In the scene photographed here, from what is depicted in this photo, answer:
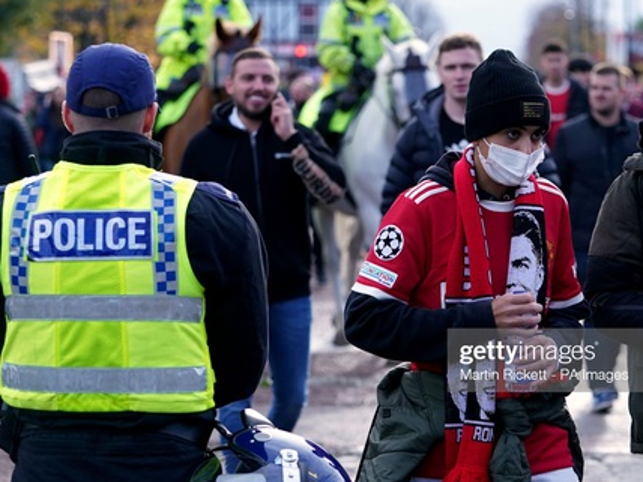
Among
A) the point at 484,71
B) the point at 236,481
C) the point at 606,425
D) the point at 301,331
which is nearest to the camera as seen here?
the point at 236,481

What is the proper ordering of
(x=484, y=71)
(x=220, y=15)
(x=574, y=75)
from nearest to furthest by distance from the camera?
(x=484, y=71) → (x=220, y=15) → (x=574, y=75)

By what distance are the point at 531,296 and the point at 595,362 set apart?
0.91 m

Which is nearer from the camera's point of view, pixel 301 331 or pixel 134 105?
pixel 134 105

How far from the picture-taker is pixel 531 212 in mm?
4926

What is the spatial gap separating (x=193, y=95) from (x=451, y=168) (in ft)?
26.6

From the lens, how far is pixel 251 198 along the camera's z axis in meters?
8.62

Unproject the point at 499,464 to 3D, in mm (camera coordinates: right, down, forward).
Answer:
(455, 572, 4700)

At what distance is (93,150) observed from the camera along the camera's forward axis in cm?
442

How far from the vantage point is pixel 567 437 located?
4.93 meters

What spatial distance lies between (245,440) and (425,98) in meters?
5.70

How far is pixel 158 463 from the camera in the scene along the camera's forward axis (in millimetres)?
4259

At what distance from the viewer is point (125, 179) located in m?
4.40

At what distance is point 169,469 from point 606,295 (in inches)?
60.2

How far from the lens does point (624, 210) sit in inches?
204

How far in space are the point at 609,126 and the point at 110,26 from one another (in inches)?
1569

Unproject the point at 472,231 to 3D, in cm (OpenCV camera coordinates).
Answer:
(39, -2, 481)

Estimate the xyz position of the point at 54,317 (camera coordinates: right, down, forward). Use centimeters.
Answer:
(-63, 18, 435)

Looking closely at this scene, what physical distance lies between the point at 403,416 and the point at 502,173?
2.28ft

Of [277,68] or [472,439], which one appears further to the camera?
[277,68]

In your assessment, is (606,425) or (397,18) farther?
(397,18)

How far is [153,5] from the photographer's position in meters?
52.6

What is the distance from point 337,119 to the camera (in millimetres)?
13720
